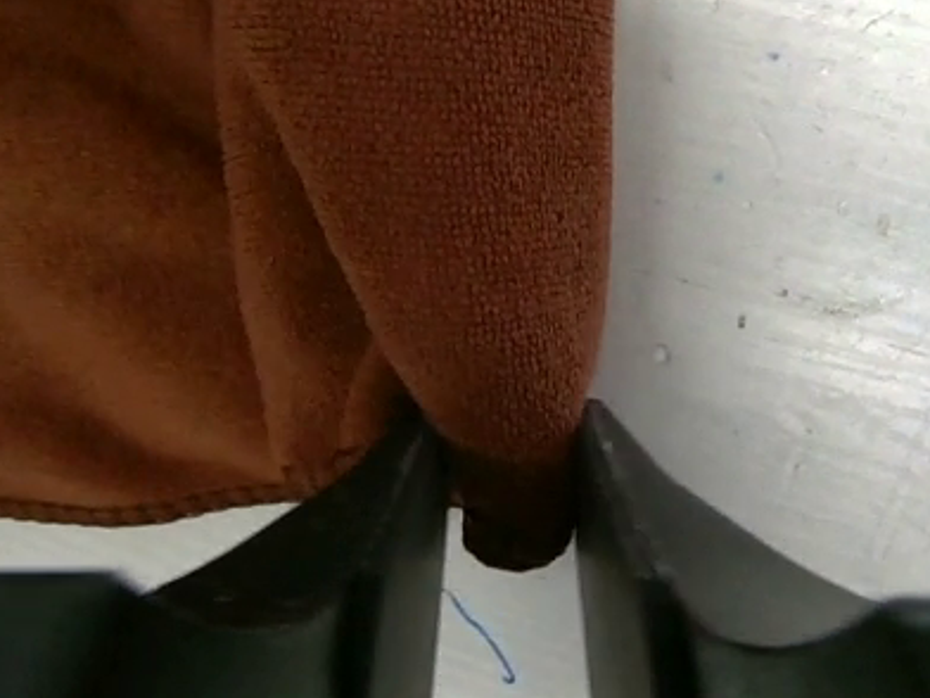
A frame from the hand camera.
Query: Is the gripper more to the left than the brown towel at (174, 86) is? (Y/N)
Result: N
Query: tcp to the brown towel at (174, 86) along the approach axis, how far
Tell me briefly.
Result: 4.8 cm in the pointing direction.
